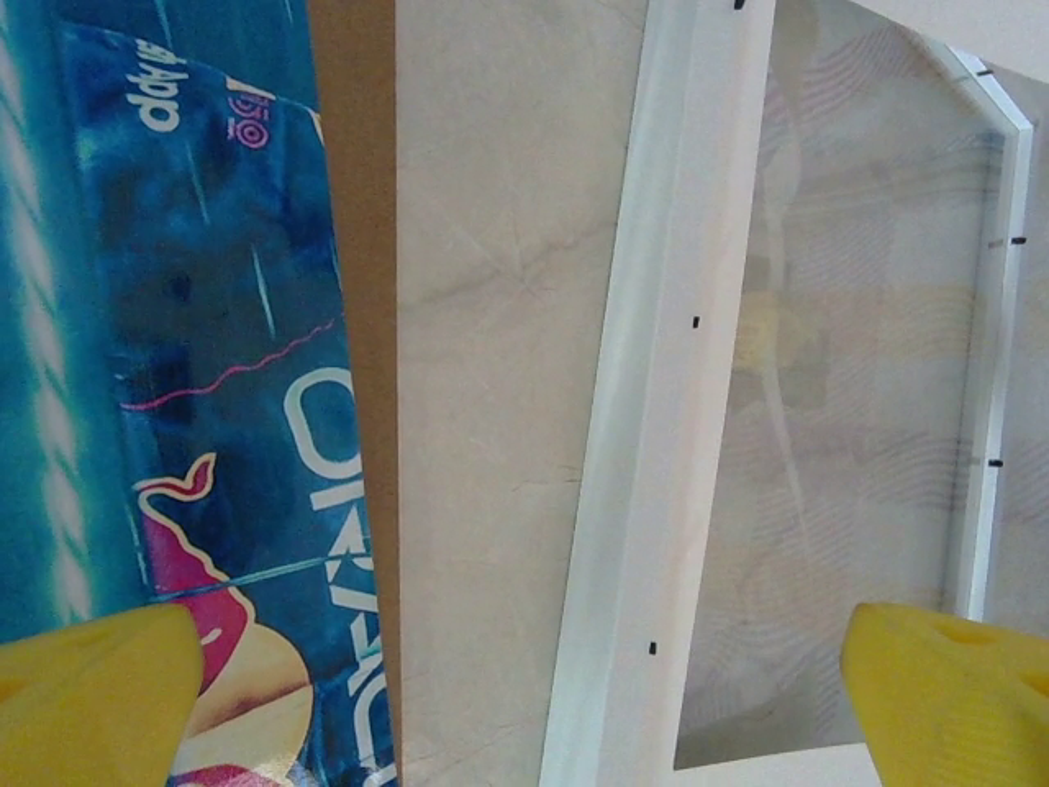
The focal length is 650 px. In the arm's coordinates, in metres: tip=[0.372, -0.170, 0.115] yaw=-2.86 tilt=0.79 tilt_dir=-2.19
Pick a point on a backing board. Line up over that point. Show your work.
Backing board: at (361, 171)
Spot straight below the gripper: (298, 533)
Error right in the picture: about 0.017 m
Error up in the picture: about 0.095 m
Picture right, in the arm's axes = (cos(yaw), sin(yaw)) = (cos(-2.86), sin(-2.86)) = (-0.961, -0.278)
Picture up, in the arm's axes = (-sin(yaw), cos(yaw)) = (0.278, -0.961)
Move = error right * picture right + error up * picture up = 0.017 * (-0.961, -0.278) + 0.095 * (0.278, -0.961) = (0.010, -0.096) m
Goal = tip + move = (0.372, -0.170) + (0.010, -0.096) = (0.382, -0.266) m
Distance to move = sqrt(0.010^2 + (-0.096)^2) = 0.097 m
Lined up before moving (within 0.02 m)? 0.097 >= 0.02, so no
